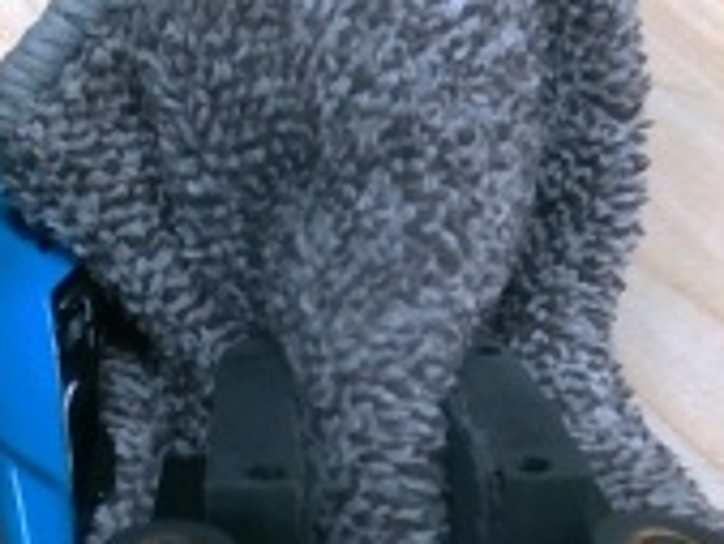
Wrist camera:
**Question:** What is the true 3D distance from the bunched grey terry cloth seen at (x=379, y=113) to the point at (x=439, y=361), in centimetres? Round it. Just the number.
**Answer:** 2

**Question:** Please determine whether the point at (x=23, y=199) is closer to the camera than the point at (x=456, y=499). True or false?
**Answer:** False

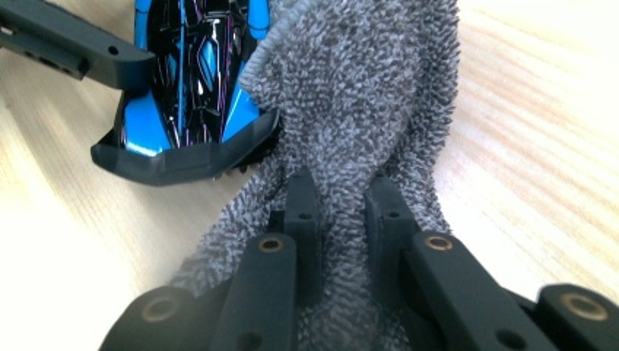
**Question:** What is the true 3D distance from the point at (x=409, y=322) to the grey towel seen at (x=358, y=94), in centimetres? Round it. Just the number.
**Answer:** 5

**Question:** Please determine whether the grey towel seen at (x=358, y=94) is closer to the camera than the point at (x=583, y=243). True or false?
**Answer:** True

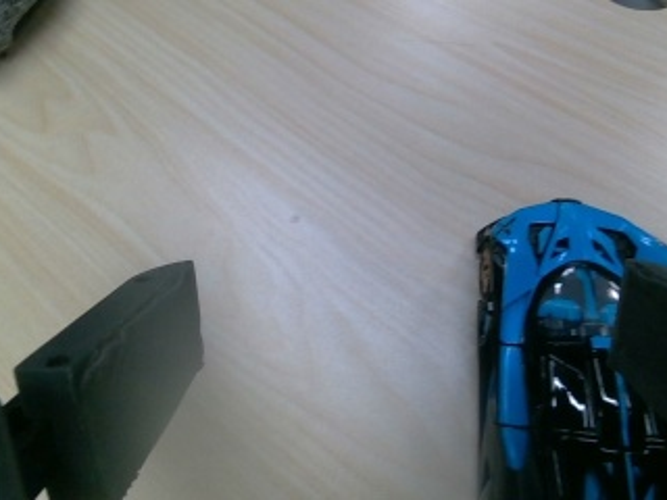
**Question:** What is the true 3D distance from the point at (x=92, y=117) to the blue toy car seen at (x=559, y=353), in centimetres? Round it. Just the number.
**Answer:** 24

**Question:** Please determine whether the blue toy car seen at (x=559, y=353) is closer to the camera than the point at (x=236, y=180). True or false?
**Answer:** True

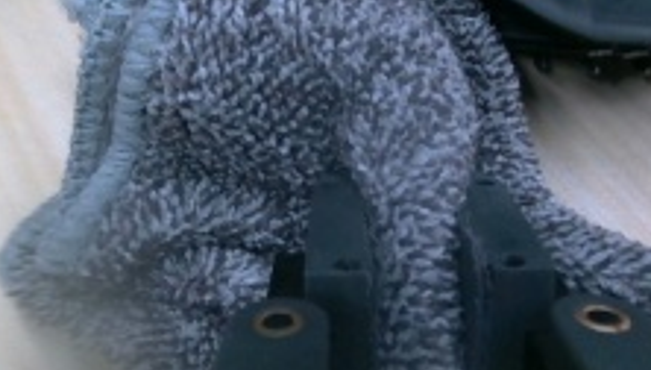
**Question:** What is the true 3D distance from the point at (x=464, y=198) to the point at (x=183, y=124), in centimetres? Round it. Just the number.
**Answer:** 4

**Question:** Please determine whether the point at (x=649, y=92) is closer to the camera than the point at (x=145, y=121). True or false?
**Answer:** False

